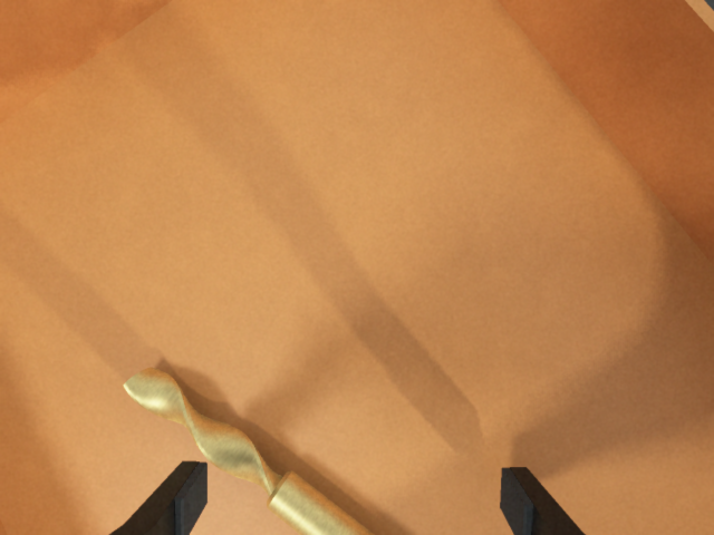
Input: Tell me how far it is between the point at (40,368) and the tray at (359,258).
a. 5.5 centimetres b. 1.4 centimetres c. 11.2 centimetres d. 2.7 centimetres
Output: c
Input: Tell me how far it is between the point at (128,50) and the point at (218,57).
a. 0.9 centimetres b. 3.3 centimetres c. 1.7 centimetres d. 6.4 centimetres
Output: b
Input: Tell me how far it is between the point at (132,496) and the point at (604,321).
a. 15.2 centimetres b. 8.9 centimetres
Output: a
